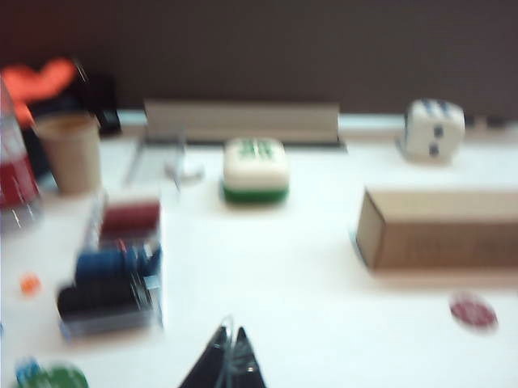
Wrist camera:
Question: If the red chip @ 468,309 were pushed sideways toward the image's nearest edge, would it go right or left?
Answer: right

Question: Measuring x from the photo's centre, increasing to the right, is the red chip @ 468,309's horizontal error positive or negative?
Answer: positive

